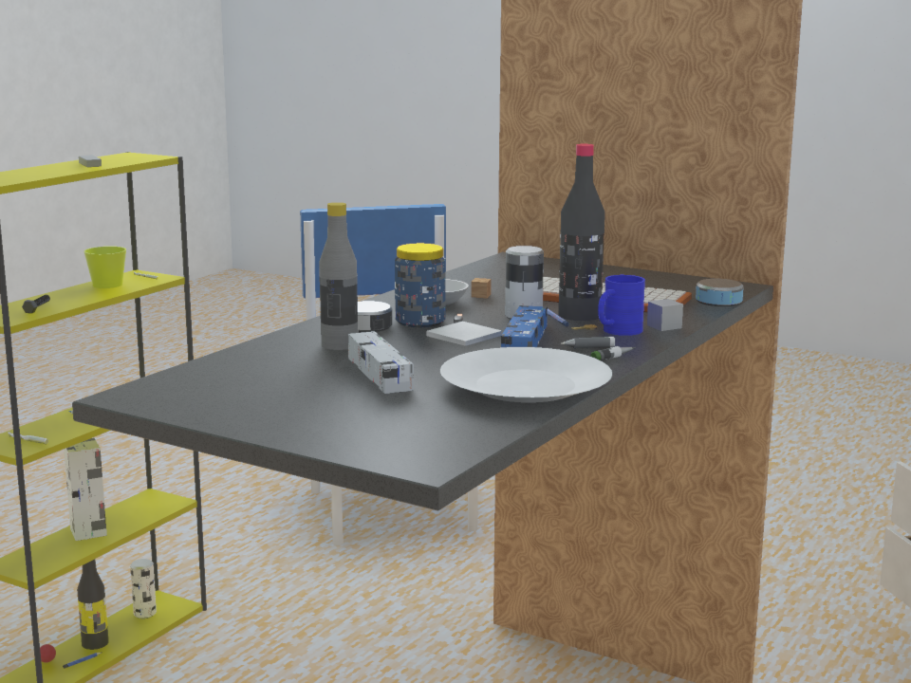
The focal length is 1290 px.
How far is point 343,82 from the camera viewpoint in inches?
244.57

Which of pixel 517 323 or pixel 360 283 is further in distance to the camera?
pixel 360 283

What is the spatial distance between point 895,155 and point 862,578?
2258mm

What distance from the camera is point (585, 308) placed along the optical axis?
2244 millimetres

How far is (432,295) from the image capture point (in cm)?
218.6

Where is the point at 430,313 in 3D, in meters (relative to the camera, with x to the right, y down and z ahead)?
(-0.043, -0.048, 2.193)

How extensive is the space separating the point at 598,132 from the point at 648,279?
32.5 cm

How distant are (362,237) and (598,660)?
4.628 feet

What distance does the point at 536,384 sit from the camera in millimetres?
1879

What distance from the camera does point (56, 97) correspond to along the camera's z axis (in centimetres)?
563.6

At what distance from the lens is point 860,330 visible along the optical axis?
5.24 metres

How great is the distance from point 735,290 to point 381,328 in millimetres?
660

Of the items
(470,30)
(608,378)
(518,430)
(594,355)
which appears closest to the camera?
(518,430)

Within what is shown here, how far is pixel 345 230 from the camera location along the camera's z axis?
203.8cm

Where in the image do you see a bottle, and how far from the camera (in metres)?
(338,283), 2.037 metres

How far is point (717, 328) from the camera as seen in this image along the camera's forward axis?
2.27 meters

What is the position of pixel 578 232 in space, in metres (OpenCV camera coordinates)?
(0.210, -0.186, 2.208)

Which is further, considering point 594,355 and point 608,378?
point 594,355
